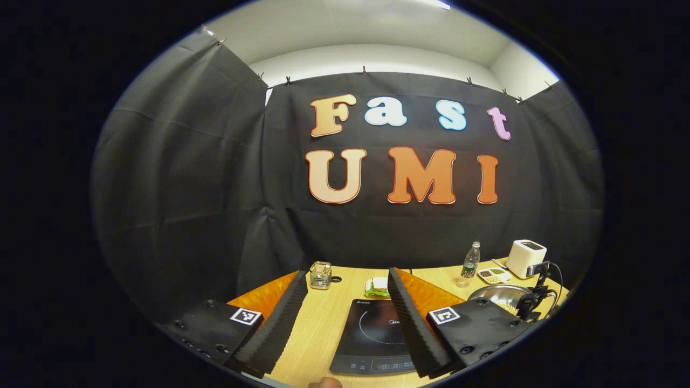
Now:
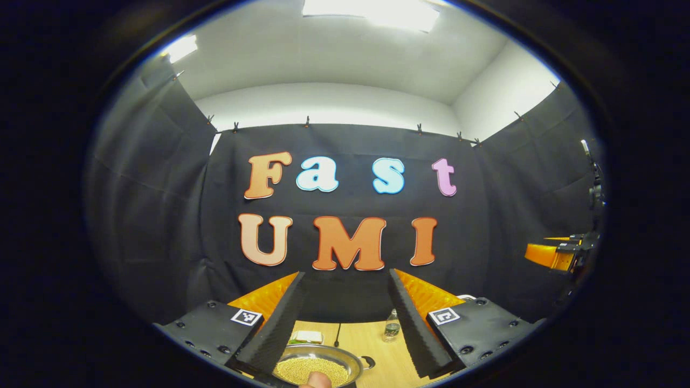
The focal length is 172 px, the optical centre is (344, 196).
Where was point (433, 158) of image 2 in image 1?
[487, 105]
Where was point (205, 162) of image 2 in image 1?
[262, 112]
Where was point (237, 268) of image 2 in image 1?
[302, 213]
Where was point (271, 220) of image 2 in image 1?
[344, 153]
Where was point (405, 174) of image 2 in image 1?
[466, 115]
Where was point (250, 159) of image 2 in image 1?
[312, 103]
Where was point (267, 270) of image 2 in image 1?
[337, 210]
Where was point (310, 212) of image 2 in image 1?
[383, 144]
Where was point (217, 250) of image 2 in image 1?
[279, 195]
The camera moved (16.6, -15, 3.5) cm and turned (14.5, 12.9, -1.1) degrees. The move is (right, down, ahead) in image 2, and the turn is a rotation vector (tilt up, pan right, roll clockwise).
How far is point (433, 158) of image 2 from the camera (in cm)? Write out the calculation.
In image 1: (487, 105)
Lens distortion: too large to triangulate
Depth ≈ 88.1 cm
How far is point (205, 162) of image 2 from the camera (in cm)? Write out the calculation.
In image 1: (262, 112)
Lens distortion: too large to triangulate
Depth ≈ 81.5 cm
